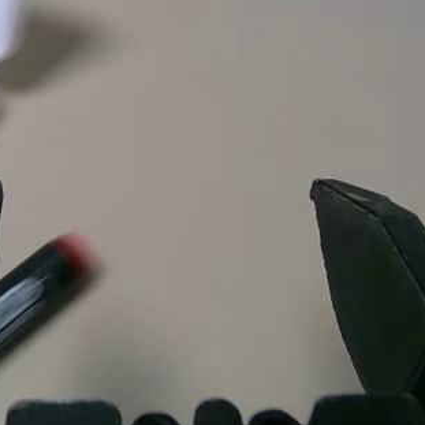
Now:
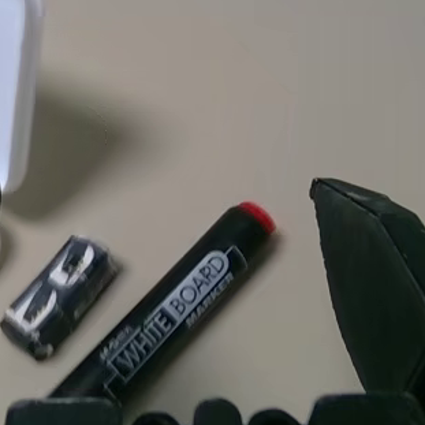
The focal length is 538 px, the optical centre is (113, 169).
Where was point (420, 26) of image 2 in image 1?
[282, 74]
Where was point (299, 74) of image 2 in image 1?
[163, 106]
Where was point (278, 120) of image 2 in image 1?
[131, 150]
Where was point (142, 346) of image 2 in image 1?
out of view
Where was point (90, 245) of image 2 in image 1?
out of view
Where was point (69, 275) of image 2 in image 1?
out of view
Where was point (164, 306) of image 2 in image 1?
out of view
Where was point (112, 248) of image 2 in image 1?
out of view
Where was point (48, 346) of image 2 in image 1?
out of view
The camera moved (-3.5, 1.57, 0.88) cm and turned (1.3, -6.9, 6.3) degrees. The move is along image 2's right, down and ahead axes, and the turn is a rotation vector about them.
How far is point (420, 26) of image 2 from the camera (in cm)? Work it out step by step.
Match in image 1: (282, 74)
Lens distortion: too large to triangulate
Depth: about 26.2 cm
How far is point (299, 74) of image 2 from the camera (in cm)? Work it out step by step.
Match in image 1: (163, 106)
Lens distortion: small
With the camera's turn undone = (163, 106) rotated by (-1.3, 6.9, -6.3) degrees = (222, 109)
Parallax in x = 222 - 299 = -77 px
Pixels from centre = 222 - 113 = 109 px
Depth = (focal length * move right - pixels from centre * move ahead) / parallax = (538 * (-3.5) - 109 * 0.88) / (-77) = (-1883 - 95.92) / (-77) = -1978.92 / (-77) = 25.7 cm
